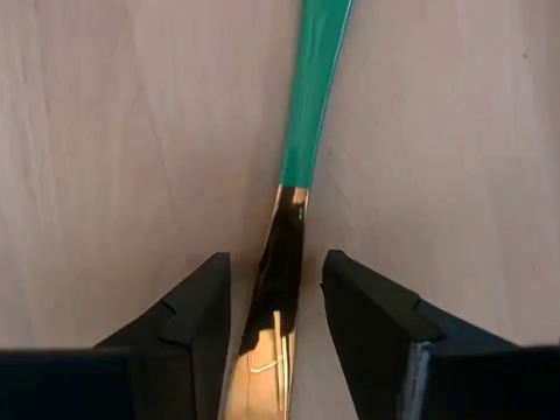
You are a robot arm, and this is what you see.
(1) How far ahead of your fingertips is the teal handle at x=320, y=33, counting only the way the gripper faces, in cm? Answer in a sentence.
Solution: Along the tool axis, the teal handle at x=320, y=33 sits beyond the tool tip by 2.9 cm.
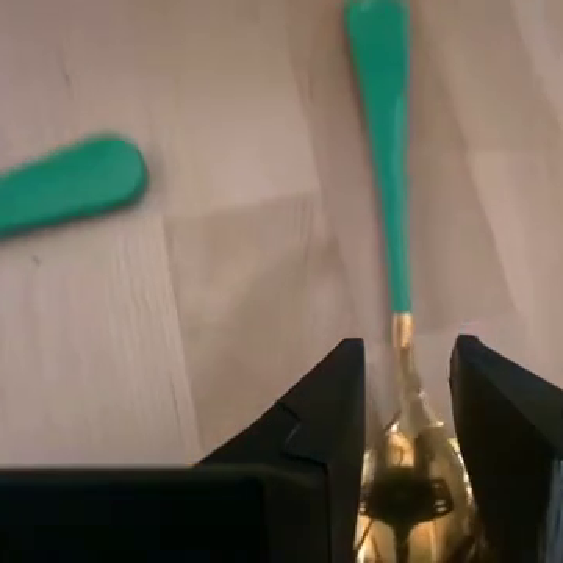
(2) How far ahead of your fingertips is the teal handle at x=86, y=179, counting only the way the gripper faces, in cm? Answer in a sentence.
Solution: Along the tool axis, the teal handle at x=86, y=179 sits beyond the tool tip by 5.0 cm.
